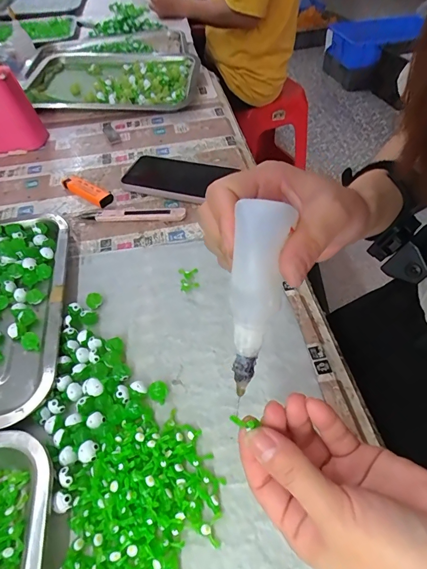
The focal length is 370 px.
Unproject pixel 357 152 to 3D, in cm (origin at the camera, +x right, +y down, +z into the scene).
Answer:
(80.0, -73.4, 205.5)

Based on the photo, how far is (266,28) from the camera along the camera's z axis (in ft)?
3.365

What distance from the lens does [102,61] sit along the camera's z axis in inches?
29.86

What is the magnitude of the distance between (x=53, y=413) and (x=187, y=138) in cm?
45.6

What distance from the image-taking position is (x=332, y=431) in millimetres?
197

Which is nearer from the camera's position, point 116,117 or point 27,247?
point 27,247

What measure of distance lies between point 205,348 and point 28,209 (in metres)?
0.328

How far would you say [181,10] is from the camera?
1090 mm

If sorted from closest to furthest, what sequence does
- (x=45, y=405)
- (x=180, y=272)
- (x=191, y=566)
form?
(x=191, y=566) < (x=45, y=405) < (x=180, y=272)

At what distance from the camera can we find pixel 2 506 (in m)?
0.261

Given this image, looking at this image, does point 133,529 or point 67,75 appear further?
point 67,75

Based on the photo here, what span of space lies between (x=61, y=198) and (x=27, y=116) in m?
0.269

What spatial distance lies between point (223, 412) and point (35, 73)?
0.763m

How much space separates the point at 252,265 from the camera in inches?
6.85

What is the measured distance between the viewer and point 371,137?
2152mm

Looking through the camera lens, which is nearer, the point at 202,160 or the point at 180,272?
the point at 180,272

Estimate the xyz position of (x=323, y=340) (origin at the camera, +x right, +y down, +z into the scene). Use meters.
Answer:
(0.103, 0.053, 0.345)

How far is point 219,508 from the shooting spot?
0.836 ft

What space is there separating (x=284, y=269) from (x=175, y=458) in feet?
0.592

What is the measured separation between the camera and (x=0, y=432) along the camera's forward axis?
280 millimetres

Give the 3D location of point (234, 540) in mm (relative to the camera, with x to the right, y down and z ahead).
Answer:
(14, 169, 243)

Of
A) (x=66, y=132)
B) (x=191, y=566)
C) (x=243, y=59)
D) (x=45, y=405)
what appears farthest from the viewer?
(x=243, y=59)

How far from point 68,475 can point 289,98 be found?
1376 mm
